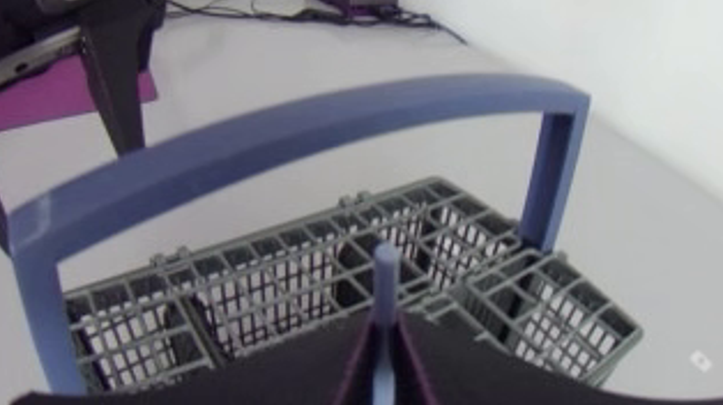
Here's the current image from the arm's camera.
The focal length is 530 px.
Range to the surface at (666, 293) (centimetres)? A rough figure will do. 40 cm
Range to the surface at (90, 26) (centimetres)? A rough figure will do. 17 cm
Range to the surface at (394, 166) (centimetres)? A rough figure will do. 54 cm
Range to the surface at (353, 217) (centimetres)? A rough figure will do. 26 cm
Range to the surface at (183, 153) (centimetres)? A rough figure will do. 12 cm
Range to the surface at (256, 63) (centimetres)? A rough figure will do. 76 cm
